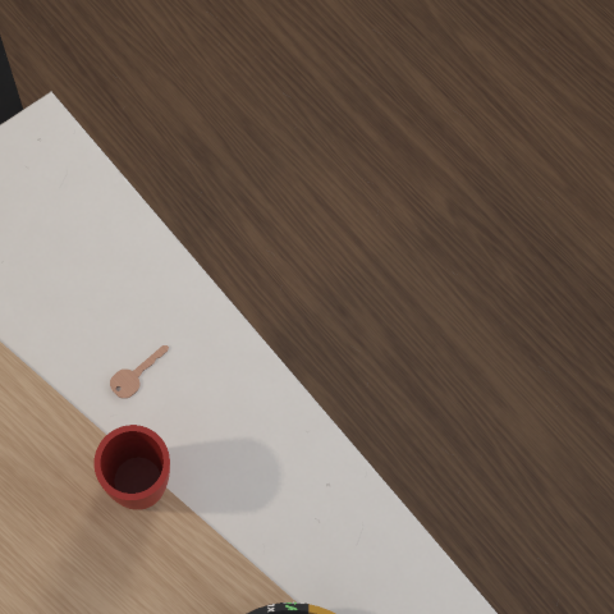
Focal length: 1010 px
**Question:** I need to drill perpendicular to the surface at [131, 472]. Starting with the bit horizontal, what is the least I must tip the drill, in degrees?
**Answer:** 90 degrees

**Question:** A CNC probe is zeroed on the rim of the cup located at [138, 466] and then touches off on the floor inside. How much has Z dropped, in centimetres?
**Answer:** 7.1 centimeters

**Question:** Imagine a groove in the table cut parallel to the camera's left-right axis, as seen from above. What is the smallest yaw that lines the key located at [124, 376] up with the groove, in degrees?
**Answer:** 44 degrees

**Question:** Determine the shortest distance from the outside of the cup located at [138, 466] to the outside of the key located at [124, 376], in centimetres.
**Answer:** 4.2 centimeters

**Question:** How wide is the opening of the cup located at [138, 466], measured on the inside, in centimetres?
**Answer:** 4.1 centimeters

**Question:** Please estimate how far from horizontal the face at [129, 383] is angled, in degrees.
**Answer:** 1 degree

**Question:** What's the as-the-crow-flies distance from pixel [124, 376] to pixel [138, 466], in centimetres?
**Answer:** 6.8 centimeters

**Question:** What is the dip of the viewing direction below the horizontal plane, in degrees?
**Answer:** 70 degrees

